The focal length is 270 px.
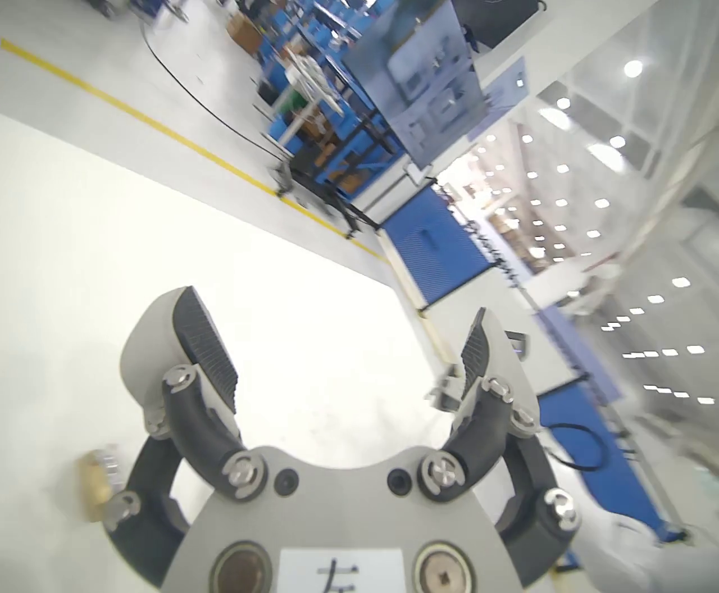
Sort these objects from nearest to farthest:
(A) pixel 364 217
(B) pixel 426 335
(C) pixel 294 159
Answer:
(C) pixel 294 159 < (B) pixel 426 335 < (A) pixel 364 217

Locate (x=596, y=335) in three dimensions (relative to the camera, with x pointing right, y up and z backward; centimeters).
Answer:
(510.9, -79.3, -526.1)

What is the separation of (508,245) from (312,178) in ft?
16.166

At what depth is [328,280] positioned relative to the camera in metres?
0.618

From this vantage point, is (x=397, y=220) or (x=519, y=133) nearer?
(x=397, y=220)

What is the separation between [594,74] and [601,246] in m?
3.026

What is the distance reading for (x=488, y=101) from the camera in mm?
3006

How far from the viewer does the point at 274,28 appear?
14.213 ft

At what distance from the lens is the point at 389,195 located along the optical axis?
3773mm

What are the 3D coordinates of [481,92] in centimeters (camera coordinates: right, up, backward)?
(122.9, 188.8, -237.3)

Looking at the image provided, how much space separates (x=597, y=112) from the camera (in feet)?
12.296

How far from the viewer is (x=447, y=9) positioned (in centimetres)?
168.0

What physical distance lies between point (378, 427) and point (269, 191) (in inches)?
89.13

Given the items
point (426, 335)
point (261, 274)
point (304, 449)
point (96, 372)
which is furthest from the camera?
point (426, 335)

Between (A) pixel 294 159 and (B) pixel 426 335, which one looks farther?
(B) pixel 426 335

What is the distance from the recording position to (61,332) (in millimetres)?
215

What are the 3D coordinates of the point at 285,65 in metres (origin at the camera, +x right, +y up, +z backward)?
(-0.901, 3.303, -3.664)

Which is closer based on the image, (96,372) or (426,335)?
(96,372)

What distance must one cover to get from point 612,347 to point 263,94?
7715 millimetres

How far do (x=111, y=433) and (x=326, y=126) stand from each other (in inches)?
138.09

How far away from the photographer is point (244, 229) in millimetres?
482

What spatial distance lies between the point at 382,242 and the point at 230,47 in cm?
367.9

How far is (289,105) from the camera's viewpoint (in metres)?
3.108
